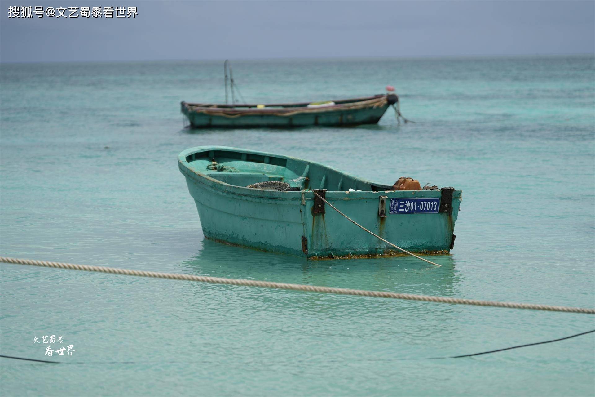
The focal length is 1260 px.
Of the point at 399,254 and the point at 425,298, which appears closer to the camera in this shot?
the point at 425,298

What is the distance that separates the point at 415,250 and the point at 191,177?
446 centimetres

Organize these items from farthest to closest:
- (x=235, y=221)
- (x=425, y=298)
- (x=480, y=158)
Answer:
1. (x=480, y=158)
2. (x=235, y=221)
3. (x=425, y=298)

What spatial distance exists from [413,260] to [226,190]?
2.83 meters

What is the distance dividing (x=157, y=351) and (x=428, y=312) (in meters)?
3.31

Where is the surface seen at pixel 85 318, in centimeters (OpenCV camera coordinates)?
(-229, 129, 1366)

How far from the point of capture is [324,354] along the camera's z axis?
461 inches

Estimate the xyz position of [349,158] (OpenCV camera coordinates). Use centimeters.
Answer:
(169, -130, 4134)

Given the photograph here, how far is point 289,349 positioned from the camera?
1198 centimetres

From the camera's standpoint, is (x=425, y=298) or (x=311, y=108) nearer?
(x=425, y=298)

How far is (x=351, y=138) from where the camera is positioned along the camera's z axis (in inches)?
2095

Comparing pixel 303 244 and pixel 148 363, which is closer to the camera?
pixel 148 363

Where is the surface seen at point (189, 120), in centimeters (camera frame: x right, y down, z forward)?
(-516, -371, 6041)

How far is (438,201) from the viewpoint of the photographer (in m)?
16.4

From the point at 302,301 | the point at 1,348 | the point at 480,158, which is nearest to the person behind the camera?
the point at 1,348

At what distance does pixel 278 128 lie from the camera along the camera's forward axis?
59.9 metres

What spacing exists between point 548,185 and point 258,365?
755 inches

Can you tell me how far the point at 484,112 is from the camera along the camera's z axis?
71.6 metres

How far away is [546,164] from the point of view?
35.6m

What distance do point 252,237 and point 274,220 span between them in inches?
43.8

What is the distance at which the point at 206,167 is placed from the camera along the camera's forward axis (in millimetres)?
23375

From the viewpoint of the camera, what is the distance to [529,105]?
7850cm

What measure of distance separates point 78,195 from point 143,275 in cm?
1900
